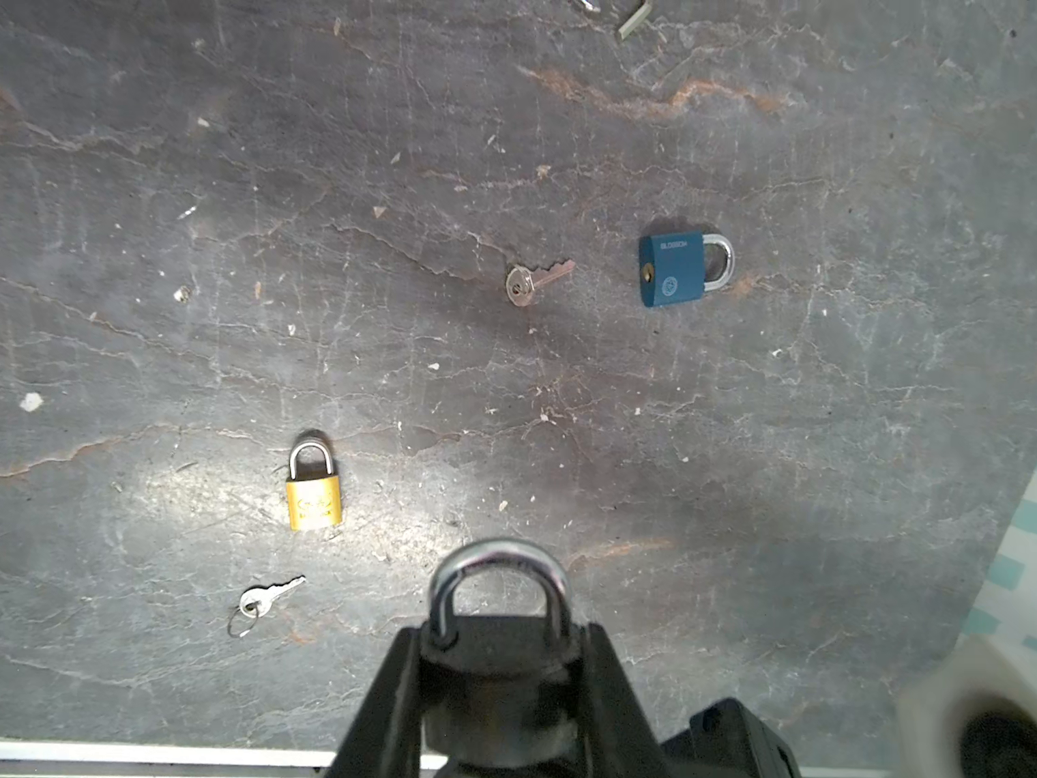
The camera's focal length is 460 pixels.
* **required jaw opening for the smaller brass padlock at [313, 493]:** 2.5 centimeters.
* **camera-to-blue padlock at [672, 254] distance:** 25.9 centimeters.
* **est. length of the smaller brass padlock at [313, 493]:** 4.3 centimeters.
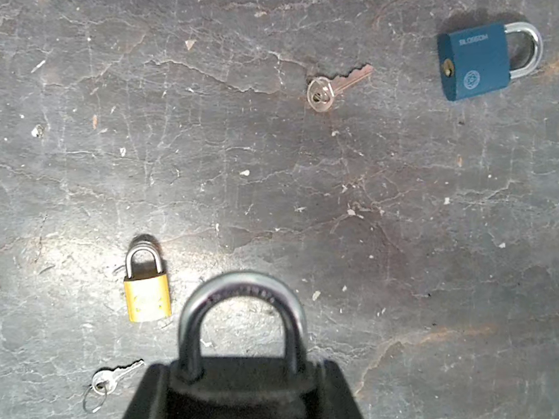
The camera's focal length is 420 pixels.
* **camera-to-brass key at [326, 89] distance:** 24.6 centimeters.
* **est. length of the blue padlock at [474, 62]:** 6.6 centimeters.
